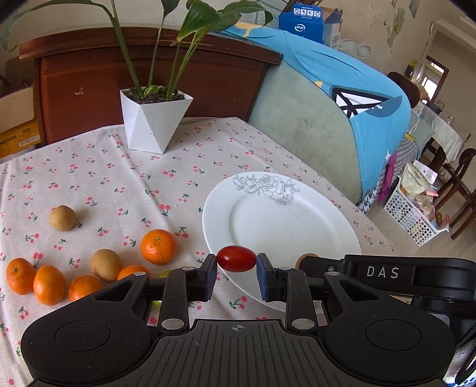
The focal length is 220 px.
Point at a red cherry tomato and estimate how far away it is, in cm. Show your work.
Position in the image: (236, 258)
Opposite edges: (236, 245), (236, 272)
Size in pixels = 272 - 245 = 27 px
Physical size ≈ 1.8 cm
Depth = focal length × physical size / size in pixels = 220 × 1.8 / 27 = 14.7 cm
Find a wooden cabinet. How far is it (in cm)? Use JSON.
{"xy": [145, 68], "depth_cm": 27.3}
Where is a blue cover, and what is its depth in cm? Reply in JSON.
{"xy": [342, 98], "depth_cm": 34.2}
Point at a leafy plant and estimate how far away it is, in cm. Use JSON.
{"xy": [199, 19], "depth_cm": 10.9}
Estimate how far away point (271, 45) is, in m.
0.411
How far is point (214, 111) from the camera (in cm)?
43.4
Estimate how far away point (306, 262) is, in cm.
17.7
